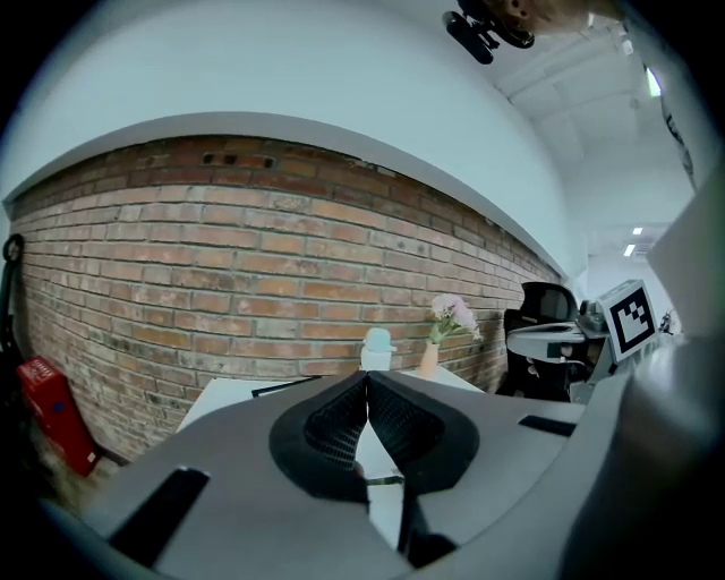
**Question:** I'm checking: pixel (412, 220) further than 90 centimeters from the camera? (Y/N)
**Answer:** N

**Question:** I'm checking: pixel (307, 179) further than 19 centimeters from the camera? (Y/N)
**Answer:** Y

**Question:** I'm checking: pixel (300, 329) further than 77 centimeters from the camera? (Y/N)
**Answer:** N

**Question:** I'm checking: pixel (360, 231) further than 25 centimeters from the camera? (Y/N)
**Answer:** Y

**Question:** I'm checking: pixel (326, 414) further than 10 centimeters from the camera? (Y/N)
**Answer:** N

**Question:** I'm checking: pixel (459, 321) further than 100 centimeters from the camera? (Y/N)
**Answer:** N

